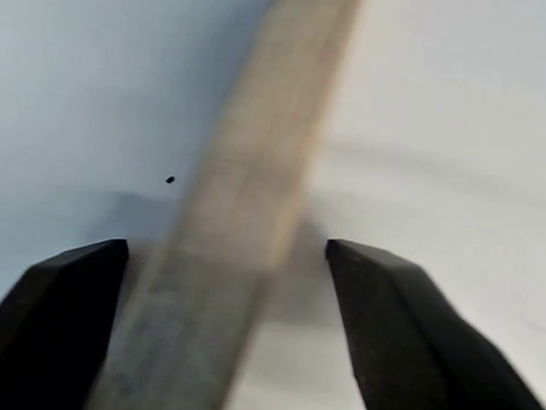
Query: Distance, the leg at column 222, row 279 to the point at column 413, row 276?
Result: 3.9 centimetres
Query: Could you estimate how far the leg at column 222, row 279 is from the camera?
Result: 7.4 centimetres
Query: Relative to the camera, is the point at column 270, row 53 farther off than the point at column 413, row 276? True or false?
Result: true
